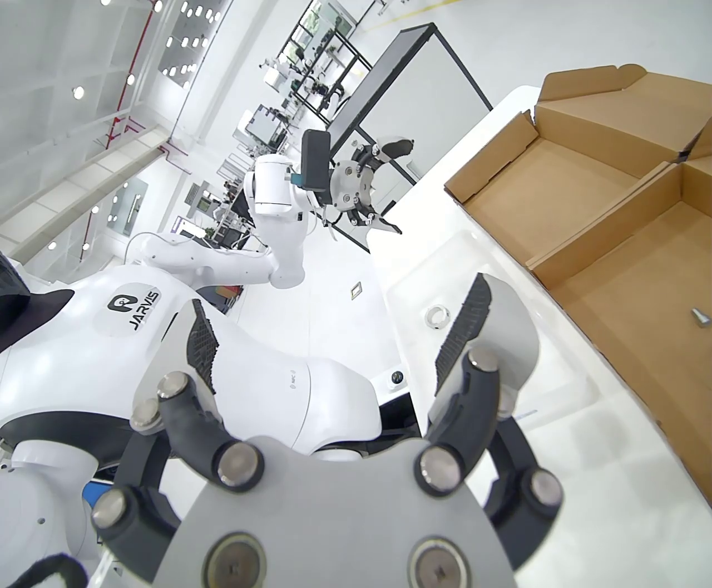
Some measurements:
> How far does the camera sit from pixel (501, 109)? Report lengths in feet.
Approximately 2.2 feet.
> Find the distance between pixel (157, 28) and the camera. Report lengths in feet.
Its depth is about 13.5 feet.
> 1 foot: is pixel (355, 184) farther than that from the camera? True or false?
True.
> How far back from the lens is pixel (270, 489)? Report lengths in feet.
The depth is 0.2 feet.
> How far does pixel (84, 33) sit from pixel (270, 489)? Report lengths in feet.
Roughly 20.0 feet.
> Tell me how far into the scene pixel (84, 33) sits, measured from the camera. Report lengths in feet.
11.1 feet from the camera.
